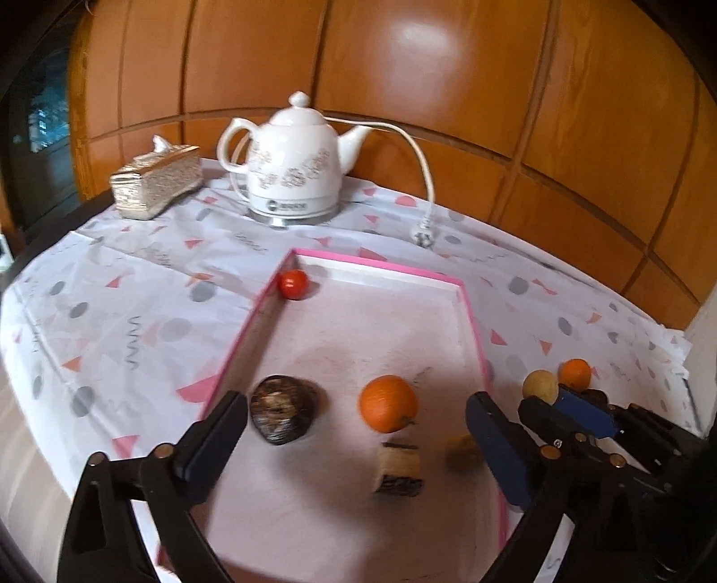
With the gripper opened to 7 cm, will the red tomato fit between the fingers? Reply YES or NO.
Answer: YES
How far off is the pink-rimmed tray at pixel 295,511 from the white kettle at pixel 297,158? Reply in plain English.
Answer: Somewhere around 37.6 cm.
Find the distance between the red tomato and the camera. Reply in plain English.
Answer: Maybe 25.1 cm.
